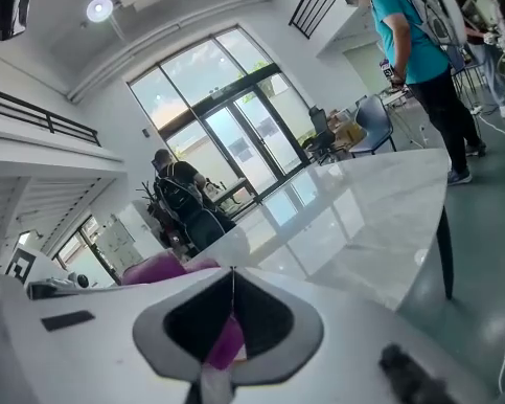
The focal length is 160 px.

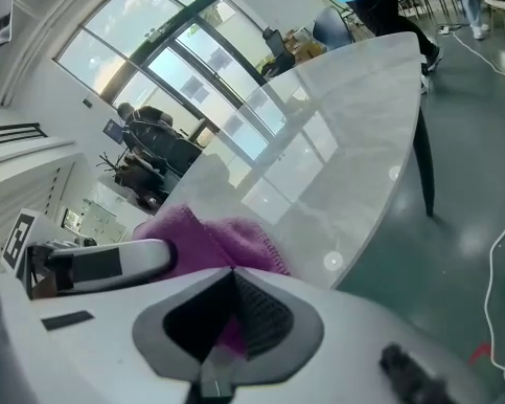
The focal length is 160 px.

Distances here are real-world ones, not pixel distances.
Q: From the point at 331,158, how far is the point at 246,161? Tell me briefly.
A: Straight line: 0.17m.
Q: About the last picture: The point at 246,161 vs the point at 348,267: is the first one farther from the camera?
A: Yep.
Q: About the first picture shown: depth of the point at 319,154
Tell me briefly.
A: Somewhere near 3.62m.
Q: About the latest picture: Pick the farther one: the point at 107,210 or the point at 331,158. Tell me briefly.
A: Looks like the point at 107,210.
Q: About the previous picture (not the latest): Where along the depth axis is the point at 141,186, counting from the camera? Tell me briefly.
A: I'd estimate 2.91m.
